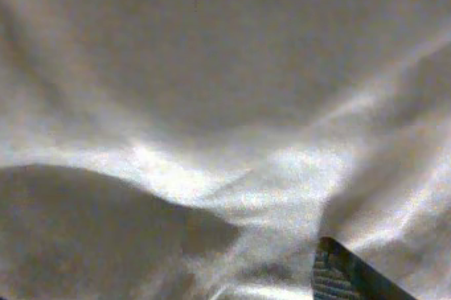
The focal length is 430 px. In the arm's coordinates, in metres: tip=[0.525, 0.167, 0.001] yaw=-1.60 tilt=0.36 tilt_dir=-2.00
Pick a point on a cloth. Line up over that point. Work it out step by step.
Cloth: at (143, 75)
Spot straight below the gripper: (176, 255)
Offset right in the image ~ -0.003 m
Offset up in the image ~ 0.043 m
Image right, in the arm's axes = (cos(yaw), sin(yaw)) = (cos(-1.60), sin(-1.60)) = (-0.029, -1.000)
Image up, in the arm's axes = (-sin(yaw), cos(yaw)) = (1.000, -0.029)
Move = offset right * image right + offset up * image up = -0.003 * (-0.029, -1.000) + 0.043 * (1.000, -0.029) = (0.043, 0.002) m
New position = tip + move = (0.525, 0.167) + (0.043, 0.002) = (0.568, 0.169) m
Distance to move = sqrt(0.043**2 + 0.002**2) = 0.043 m
Lined up before the move (within 0.02 m)? 0.043 >= 0.02, so no
